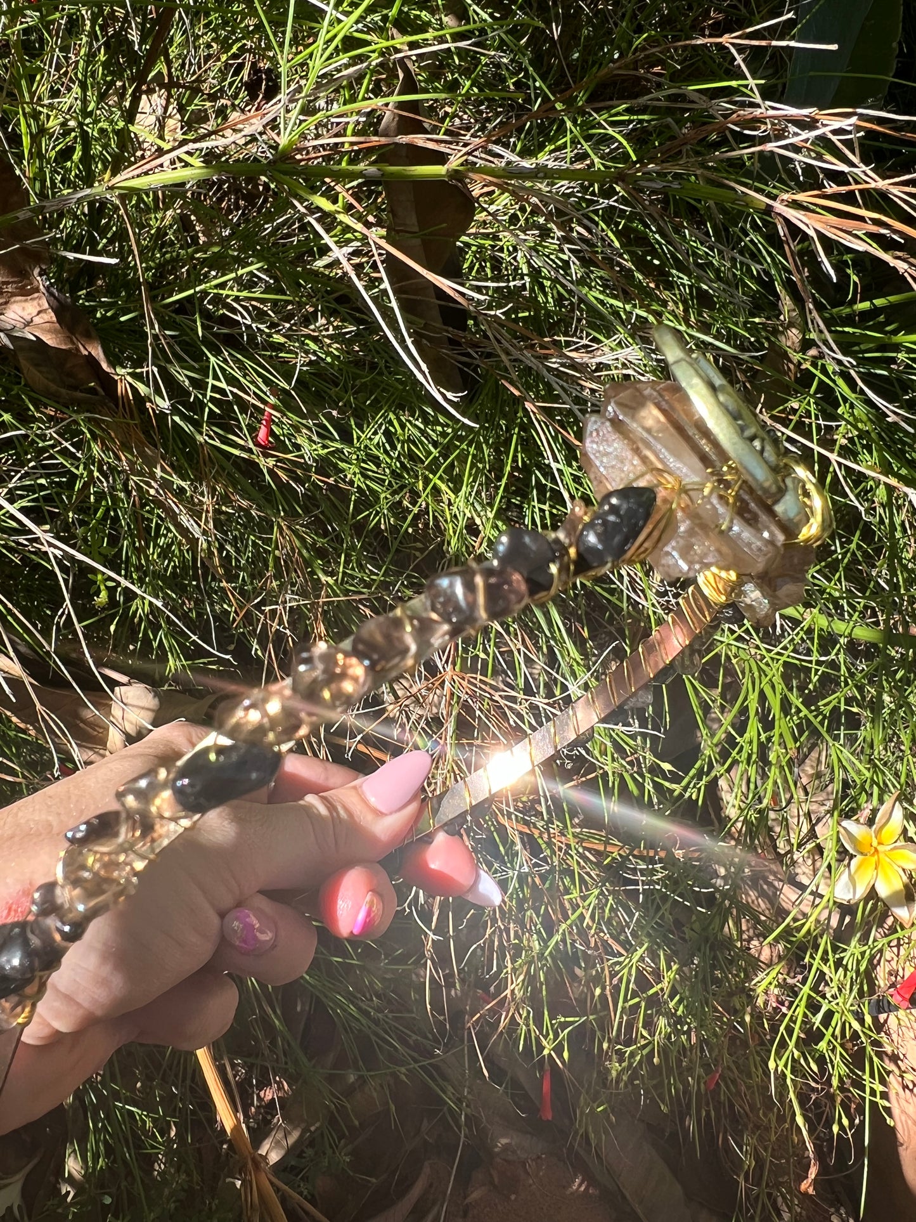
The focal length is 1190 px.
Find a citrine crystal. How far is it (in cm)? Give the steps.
Position in the image: (695, 498)
Edges: (605, 400), (793, 602)
Size in pixels = sqrt((793 - 605)^2 + (602 - 400)^2) = 276 px
Actual size: about 7.3 cm
Depth = focal length * actual size / size in pixels = 1190 * 7.3 / 276 = 31.5 cm
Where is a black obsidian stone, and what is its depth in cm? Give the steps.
Position in the image: (222, 775)
Edges: (172, 792), (280, 755)
Size in pixels = sqrt((280 - 172)^2 + (792 - 755)^2) = 114 px
Actual size: about 2.7 cm
Depth = focal length * actual size / size in pixels = 1190 * 2.7 / 114 = 28.2 cm
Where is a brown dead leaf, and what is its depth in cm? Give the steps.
Position in the image: (424, 237)
Edges: (402, 59), (449, 394)
Size in pixels = sqrt((449 - 402)^2 + (394 - 59)^2) = 338 px
Actual size: about 13.1 cm
Depth = focal length * actual size / size in pixels = 1190 * 13.1 / 338 = 46.1 cm
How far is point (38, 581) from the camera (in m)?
0.514
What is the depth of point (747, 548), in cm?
31.1
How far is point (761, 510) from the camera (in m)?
0.309
